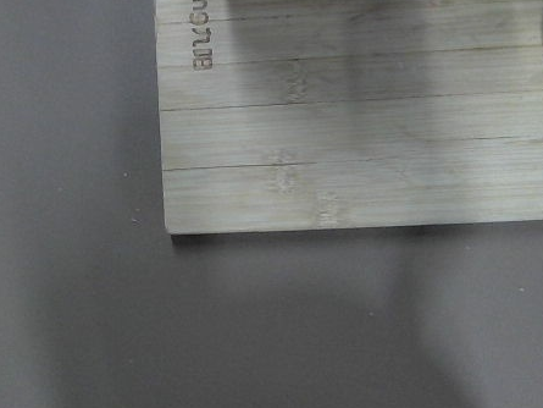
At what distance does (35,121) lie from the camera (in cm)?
30.0

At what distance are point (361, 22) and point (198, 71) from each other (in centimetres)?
8.7

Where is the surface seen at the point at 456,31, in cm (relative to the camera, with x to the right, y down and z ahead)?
(9.3, -8.7, 28.6)

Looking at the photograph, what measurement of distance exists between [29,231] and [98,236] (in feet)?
0.128

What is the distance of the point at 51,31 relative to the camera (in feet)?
0.970

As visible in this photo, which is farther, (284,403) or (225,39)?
(284,403)

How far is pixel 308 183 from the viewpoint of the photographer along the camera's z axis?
29.0 cm

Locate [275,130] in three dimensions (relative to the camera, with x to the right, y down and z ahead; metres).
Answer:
(0.002, -0.038, 0.288)

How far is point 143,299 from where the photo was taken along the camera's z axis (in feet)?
1.009

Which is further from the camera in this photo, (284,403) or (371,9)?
(284,403)

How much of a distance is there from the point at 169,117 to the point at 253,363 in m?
0.139

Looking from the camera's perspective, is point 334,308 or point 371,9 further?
point 334,308

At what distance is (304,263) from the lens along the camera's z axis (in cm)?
30.4

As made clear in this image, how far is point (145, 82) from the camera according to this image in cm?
29.7

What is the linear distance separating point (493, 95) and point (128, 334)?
228mm

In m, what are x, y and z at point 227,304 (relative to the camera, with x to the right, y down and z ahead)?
(-0.024, 0.054, 0.307)

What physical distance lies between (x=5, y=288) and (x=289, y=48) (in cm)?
20.4

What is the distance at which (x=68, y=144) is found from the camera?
0.301m

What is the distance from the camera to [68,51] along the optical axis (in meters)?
0.297

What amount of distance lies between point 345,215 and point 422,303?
0.206 feet

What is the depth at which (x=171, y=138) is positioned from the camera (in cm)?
28.9
